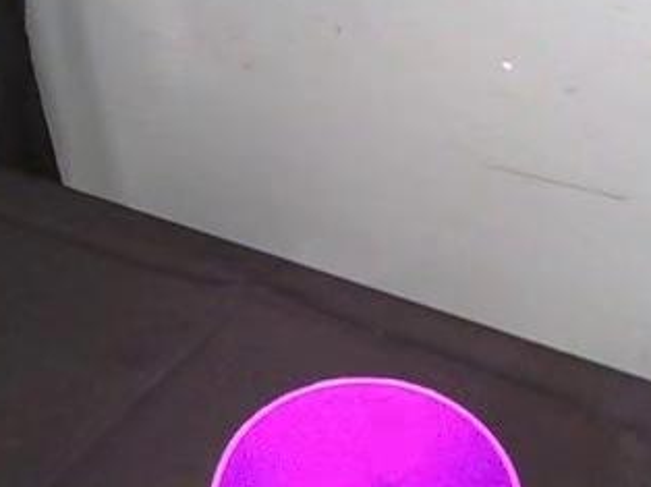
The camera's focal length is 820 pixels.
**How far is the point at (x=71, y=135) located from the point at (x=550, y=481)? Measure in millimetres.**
~808 mm

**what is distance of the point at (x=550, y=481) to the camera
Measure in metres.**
~0.361 m

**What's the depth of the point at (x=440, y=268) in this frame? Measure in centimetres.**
~79.3 cm

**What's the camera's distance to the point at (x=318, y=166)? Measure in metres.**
~0.817 m

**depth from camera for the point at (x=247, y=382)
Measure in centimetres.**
~42.1 cm

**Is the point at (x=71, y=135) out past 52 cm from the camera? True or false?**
True

